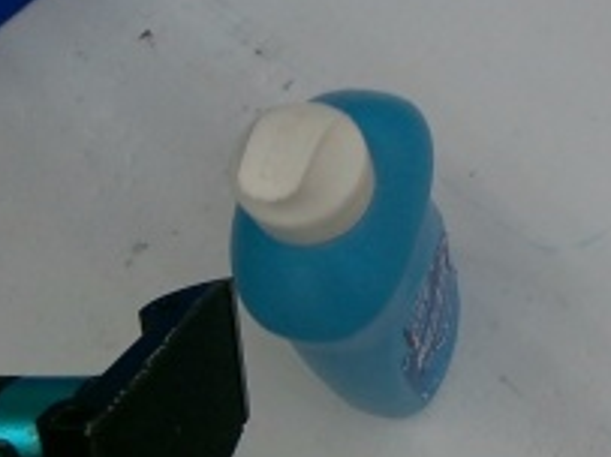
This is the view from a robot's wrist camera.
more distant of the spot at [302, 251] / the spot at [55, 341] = spot at [55, 341]
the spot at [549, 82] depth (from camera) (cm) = 36.0
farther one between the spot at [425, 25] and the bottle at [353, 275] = spot at [425, 25]
